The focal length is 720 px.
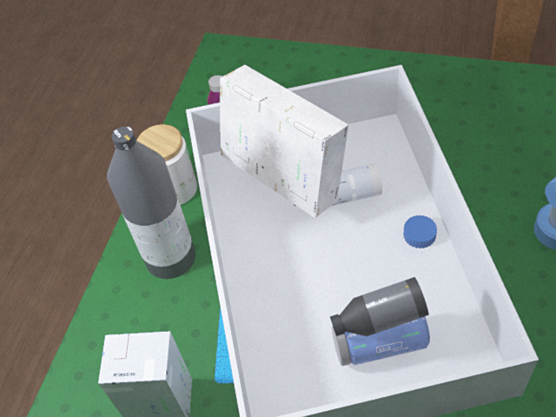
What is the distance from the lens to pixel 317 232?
123.9 centimetres

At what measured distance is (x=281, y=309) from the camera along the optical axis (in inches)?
45.45

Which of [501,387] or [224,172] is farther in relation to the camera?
[224,172]

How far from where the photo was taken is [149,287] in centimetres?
120.8

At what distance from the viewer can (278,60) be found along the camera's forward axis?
1.520 metres

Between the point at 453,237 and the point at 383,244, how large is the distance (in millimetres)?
117

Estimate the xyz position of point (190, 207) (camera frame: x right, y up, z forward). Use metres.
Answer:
(-0.159, 0.002, 1.303)

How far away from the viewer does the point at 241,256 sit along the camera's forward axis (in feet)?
4.014

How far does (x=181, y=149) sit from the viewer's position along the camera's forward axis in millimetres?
1226

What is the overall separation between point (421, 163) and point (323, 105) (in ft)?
0.698

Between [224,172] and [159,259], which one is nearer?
[159,259]

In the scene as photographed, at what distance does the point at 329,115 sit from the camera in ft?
3.640

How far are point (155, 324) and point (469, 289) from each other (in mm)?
509

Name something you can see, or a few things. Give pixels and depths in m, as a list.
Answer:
- cap (420, 231): 1.196 m
- box (145, 375): 0.939 m
- bottle (150, 206): 1.057 m

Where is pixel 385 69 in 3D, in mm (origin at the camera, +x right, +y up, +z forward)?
(195, 252, 1299)

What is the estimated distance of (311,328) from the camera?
112.9cm

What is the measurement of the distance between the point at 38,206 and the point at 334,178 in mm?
1302

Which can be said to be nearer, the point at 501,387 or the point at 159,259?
the point at 501,387
